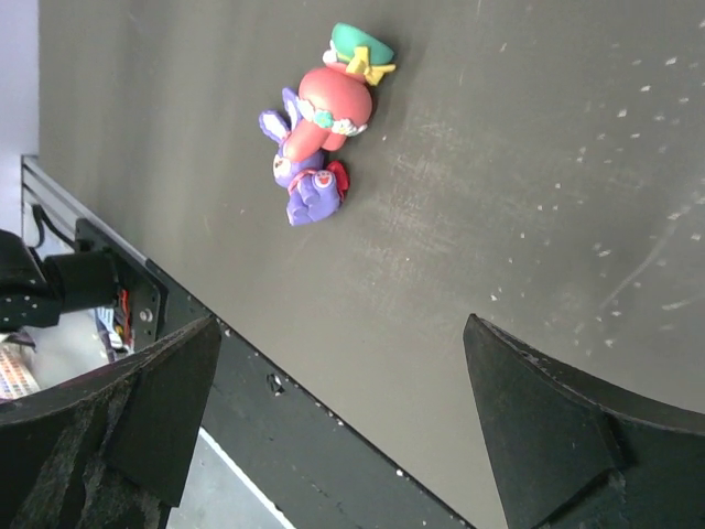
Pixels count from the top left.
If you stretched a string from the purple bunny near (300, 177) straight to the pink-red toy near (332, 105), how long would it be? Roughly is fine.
Roughly 2 inches
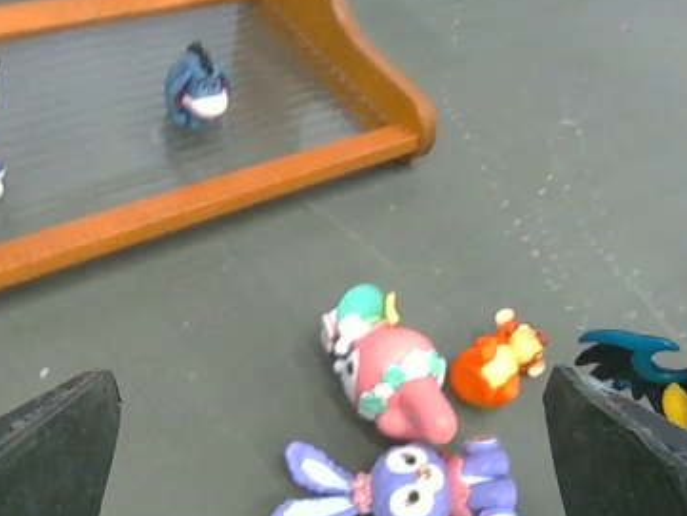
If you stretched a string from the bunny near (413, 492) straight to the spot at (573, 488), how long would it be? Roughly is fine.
Roughly 6 inches
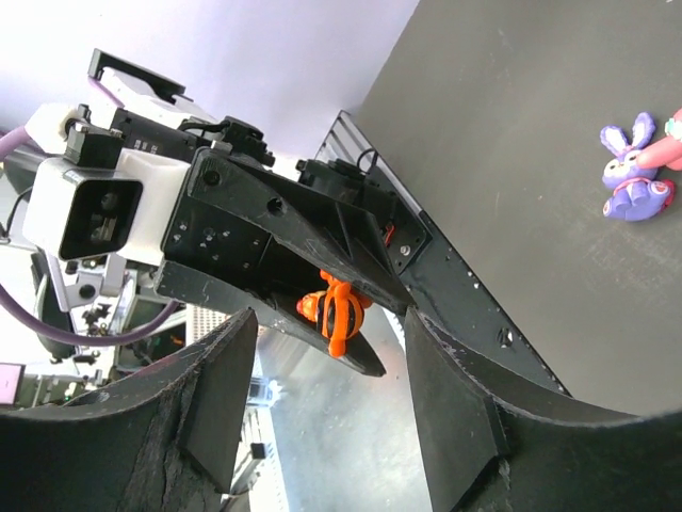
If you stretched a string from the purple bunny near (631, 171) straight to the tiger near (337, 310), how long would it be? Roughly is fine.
Roughly 11 inches
